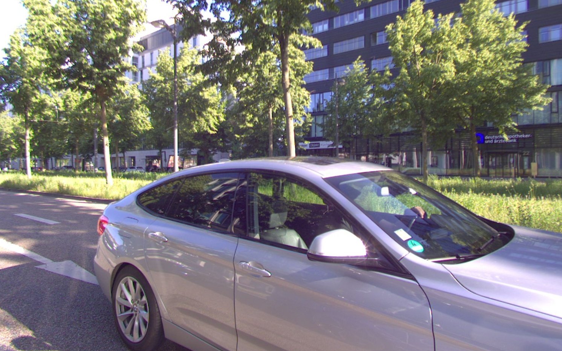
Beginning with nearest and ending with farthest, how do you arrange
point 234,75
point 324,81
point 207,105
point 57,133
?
point 234,75 < point 207,105 < point 57,133 < point 324,81

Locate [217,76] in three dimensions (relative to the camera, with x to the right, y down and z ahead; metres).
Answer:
(-1.98, -3.01, 11.52)

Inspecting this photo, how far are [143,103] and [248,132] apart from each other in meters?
10.4

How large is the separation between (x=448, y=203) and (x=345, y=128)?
98.2 feet

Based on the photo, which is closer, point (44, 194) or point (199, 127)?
point (44, 194)

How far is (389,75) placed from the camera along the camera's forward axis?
18.7 m

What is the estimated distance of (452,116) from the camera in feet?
89.6

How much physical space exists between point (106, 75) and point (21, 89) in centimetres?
932

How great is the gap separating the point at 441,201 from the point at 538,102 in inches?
1233

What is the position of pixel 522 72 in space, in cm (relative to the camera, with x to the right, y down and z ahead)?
(1593, -664, 2569)

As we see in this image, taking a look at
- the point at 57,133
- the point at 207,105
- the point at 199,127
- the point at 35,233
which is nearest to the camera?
the point at 35,233

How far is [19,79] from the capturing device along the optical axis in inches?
805

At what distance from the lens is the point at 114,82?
612 inches

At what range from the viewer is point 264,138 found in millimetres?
36375

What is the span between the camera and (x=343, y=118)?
3263 centimetres

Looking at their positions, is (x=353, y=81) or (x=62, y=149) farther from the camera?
(x=62, y=149)

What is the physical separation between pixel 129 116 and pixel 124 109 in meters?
0.90

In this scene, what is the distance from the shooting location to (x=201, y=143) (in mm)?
43520

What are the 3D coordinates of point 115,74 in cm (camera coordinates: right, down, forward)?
(-670, -396, 1478)

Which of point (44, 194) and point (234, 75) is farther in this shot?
point (44, 194)

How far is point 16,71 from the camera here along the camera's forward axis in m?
20.8

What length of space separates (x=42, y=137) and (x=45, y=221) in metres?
47.1

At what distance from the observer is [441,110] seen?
90.6 feet
